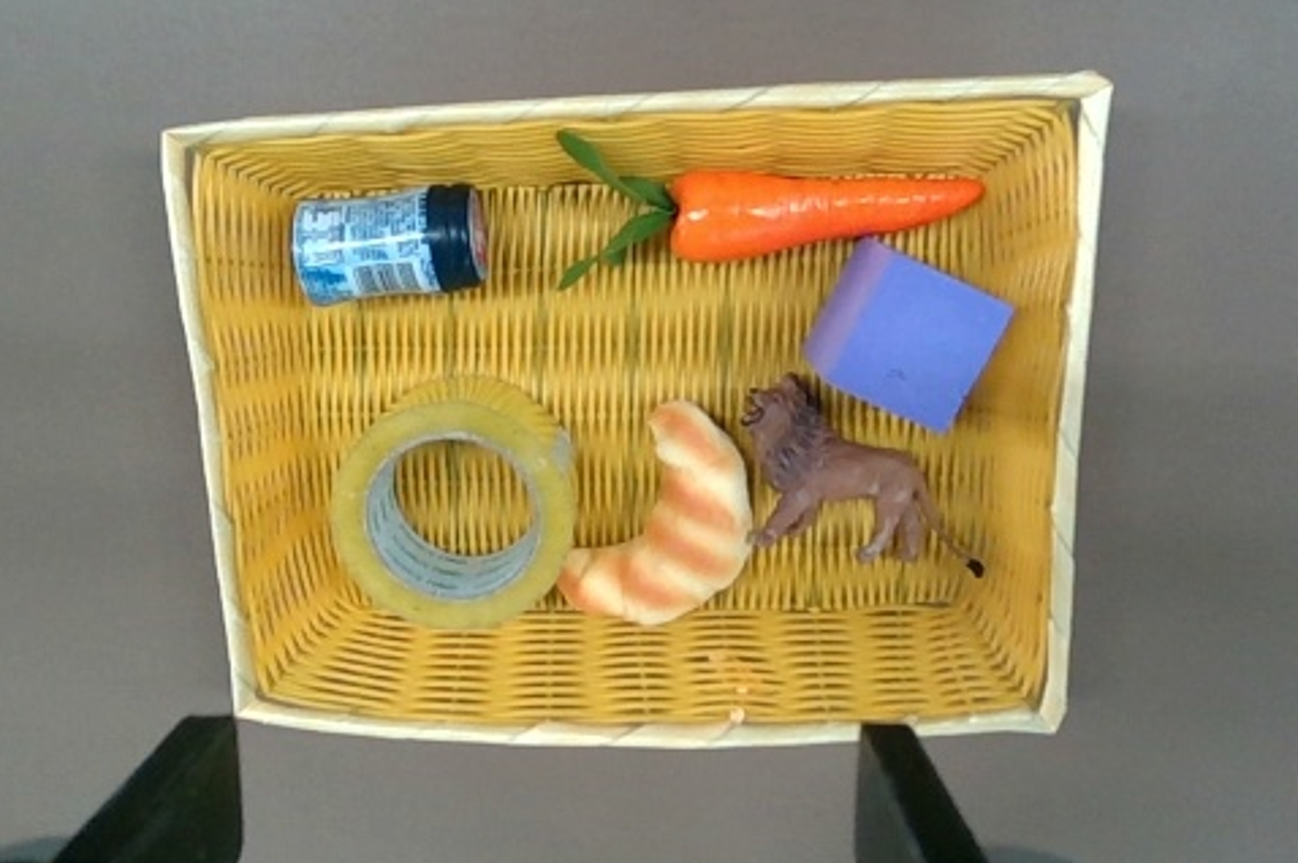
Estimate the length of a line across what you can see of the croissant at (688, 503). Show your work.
Actual span ≈ 10.1 cm
Edge pixels: (623, 616), (727, 438)
Apparent span = sqrt((727 - 623)^2 + (616 - 438)^2) = 206 px
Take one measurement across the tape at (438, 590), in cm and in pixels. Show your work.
Actual span ≈ 10.6 cm
Edge pixels: (335, 503), (574, 503)
Apparent span = 574 - 335 = 239 px
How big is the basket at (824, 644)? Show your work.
Actual span ≈ 37.9 cm
Edge pixels: (203, 441), (1079, 401)
Apparent span = sqrt((1079 - 203)^2 + (441 - 401)^2) = 877 px
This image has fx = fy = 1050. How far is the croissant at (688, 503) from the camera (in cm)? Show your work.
Distance = focal length * actual span / apparent span = 1050 * 10.1 / 206 = 51.5 cm
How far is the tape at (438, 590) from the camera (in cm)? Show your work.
Distance = focal length * actual span / apparent span = 1050 * 10.6 / 239 = 46.6 cm
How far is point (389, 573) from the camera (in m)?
0.48
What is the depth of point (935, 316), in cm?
44.2
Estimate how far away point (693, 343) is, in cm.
51.2
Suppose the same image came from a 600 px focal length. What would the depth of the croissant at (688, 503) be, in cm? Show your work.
Distance = focal length * actual span / apparent span = 600 * 10.1 / 206 = 29.4 cm
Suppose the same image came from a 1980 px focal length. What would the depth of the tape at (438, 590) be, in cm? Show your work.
Distance = focal length * actual span / apparent span = 1980 * 10.6 / 239 = 87.8 cm
